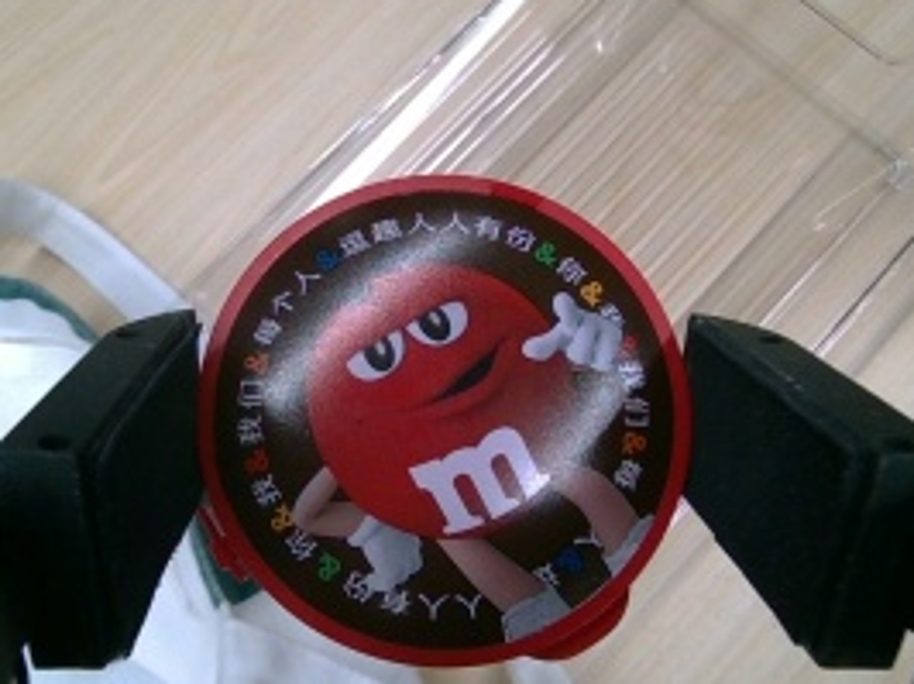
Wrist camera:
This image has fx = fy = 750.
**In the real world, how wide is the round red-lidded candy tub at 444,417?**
0.065 m

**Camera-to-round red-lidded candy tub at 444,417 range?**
0.097 m

